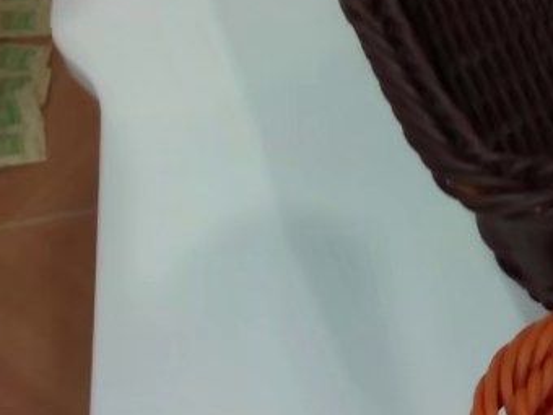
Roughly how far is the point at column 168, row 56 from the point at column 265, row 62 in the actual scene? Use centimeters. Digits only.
4.5

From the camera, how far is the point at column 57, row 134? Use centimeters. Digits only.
140.3

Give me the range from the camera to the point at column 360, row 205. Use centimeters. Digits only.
36.7

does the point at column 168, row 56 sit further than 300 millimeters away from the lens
Yes.

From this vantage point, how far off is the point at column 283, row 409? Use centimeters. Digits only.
32.6

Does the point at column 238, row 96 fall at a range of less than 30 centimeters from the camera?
No.

